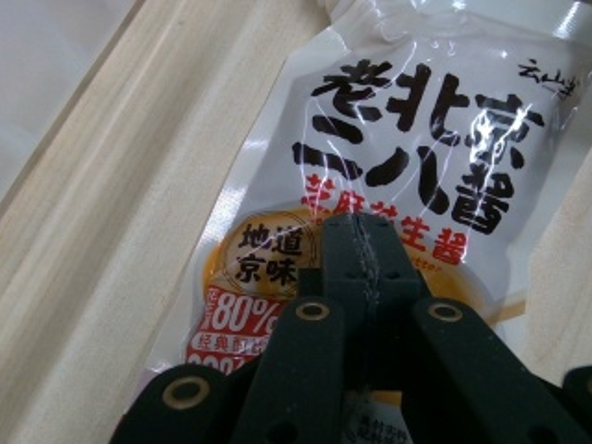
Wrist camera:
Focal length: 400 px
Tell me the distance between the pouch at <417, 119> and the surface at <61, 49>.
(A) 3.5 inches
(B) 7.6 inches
A
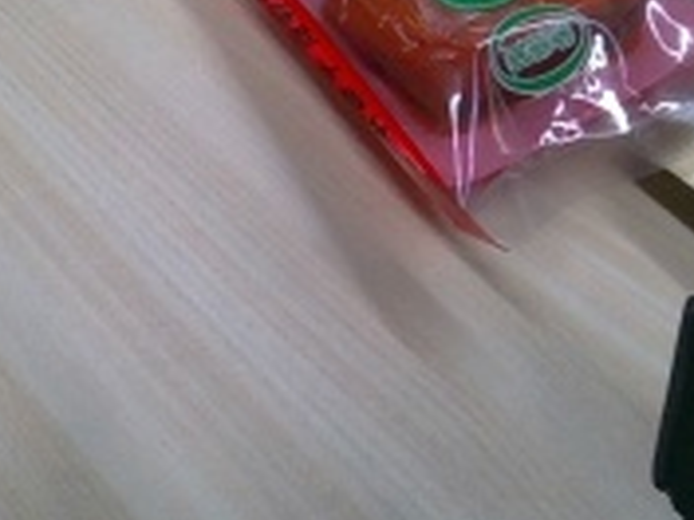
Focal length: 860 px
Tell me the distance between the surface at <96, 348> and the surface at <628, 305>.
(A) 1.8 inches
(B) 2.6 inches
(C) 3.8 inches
C
